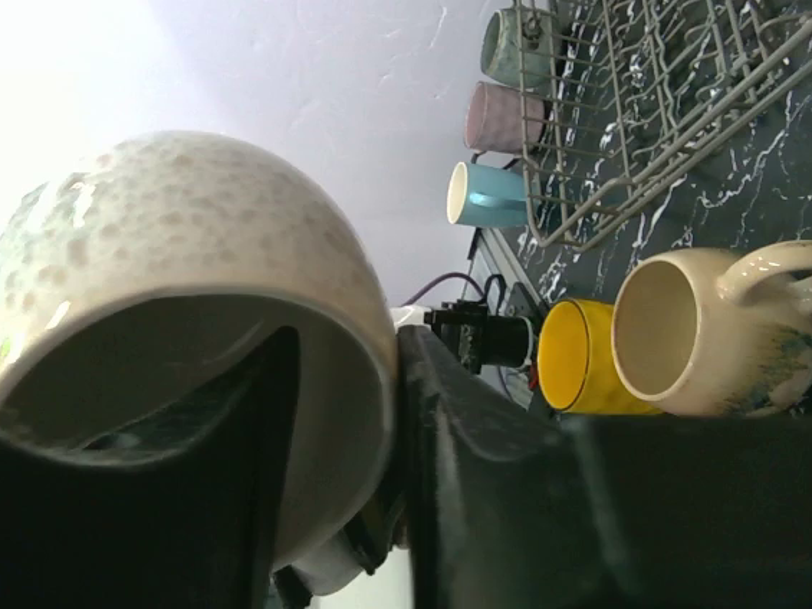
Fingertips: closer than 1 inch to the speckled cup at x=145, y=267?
No

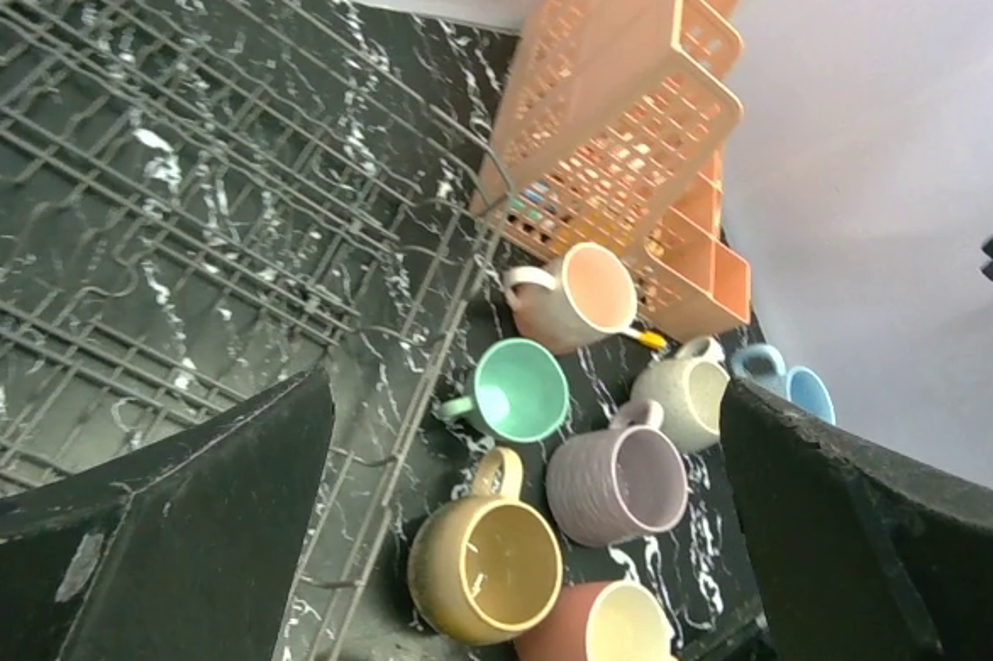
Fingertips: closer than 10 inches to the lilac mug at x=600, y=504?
No

